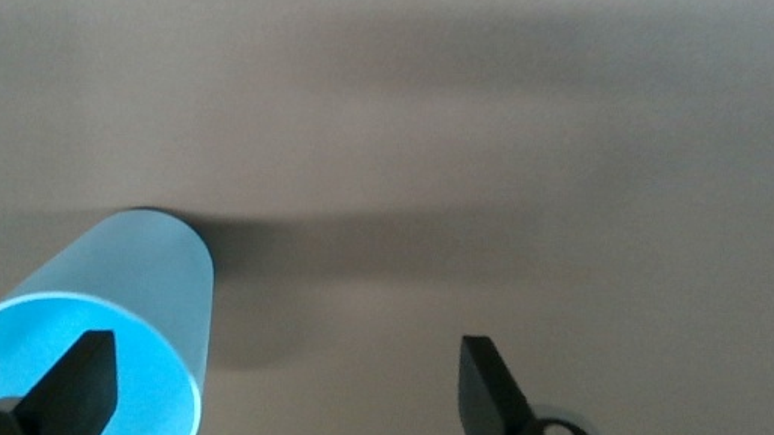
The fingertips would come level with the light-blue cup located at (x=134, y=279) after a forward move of 2.2 cm.
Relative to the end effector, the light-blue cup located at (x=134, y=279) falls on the left.
